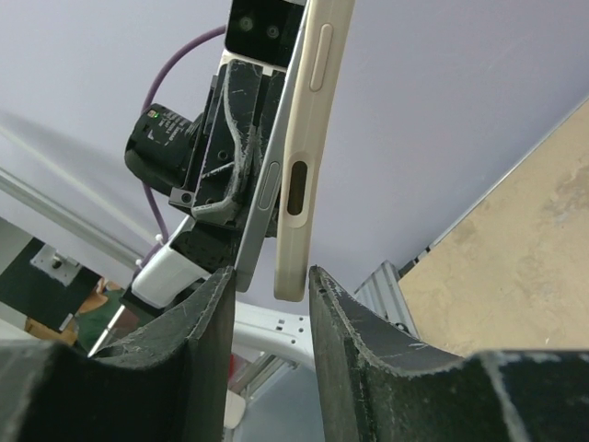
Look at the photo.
the spot at (x=175, y=372) observed depth: 3 inches
more distant: the spot at (x=561, y=151) or the spot at (x=254, y=409): the spot at (x=254, y=409)
which farther the spot at (x=288, y=353) or the spot at (x=102, y=168): the spot at (x=102, y=168)
est. distance the spot at (x=254, y=409) to the spot at (x=288, y=353): 19 inches
estimated depth of the spot at (x=365, y=272): 33 inches
the spot at (x=270, y=392) depth (from camera): 35 inches
